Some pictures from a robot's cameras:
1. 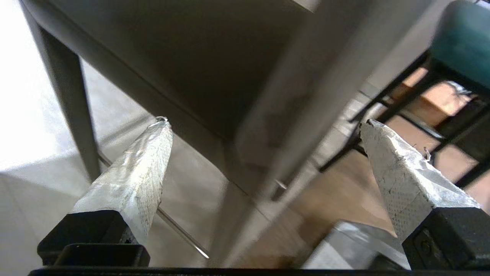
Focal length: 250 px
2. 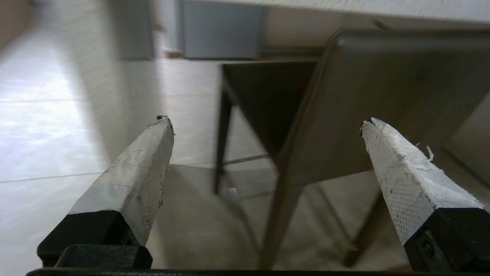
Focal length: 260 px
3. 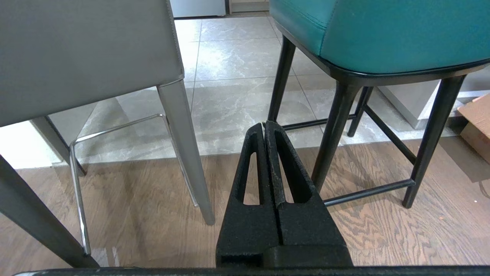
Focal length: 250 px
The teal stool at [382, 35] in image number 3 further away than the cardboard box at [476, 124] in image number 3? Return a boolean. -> false
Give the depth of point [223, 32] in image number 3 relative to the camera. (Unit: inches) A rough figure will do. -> 74
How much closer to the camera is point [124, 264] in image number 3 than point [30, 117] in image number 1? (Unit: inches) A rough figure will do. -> 4
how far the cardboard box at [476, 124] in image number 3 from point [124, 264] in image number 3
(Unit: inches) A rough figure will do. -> 49
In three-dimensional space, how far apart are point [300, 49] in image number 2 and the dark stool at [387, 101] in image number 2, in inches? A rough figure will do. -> 79
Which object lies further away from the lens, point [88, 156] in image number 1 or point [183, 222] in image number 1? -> point [183, 222] in image number 1
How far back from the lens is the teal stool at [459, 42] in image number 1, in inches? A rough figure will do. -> 23
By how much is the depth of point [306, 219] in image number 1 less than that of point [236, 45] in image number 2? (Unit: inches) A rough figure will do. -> 43
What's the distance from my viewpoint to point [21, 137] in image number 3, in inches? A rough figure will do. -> 42
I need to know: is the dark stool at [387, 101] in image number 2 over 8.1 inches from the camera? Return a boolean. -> true
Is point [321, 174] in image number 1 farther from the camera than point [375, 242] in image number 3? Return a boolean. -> true
